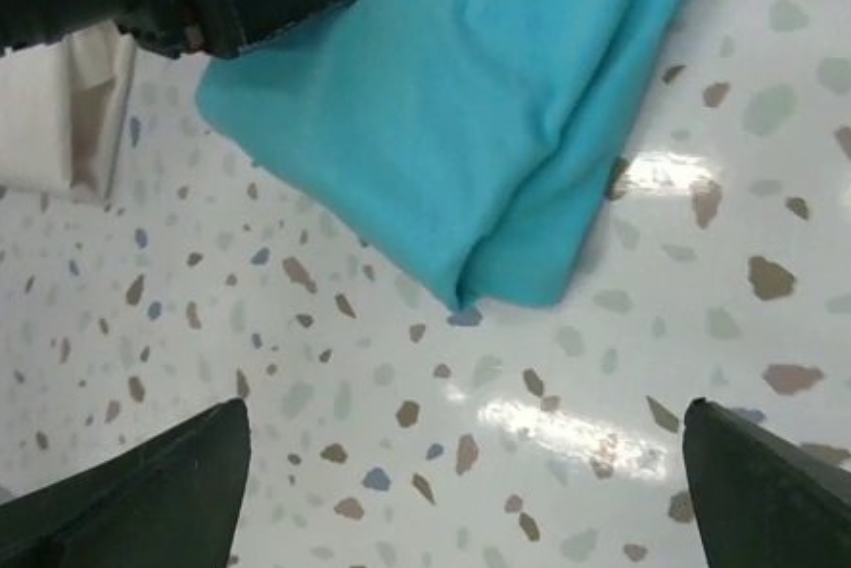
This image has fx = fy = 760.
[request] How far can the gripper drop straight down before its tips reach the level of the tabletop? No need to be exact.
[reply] The tips are 18 centimeters up.
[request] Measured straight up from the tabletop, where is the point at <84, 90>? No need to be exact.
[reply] Its height is 2 centimeters.
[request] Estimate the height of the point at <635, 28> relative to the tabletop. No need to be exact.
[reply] Its height is 2 centimeters.
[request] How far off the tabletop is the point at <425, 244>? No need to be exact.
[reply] It's 5 centimeters up.
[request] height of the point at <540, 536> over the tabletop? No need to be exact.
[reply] It's 0 centimeters up.
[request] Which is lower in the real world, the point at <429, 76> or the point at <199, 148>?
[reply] The point at <199, 148> is lower.
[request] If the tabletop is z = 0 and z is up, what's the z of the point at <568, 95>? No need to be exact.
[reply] Its height is 3 centimeters.
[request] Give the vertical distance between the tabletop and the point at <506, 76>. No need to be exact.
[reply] Its height is 3 centimeters.
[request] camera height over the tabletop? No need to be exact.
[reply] It's 30 centimeters up.
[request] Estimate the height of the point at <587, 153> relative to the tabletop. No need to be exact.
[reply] It's 2 centimeters up.
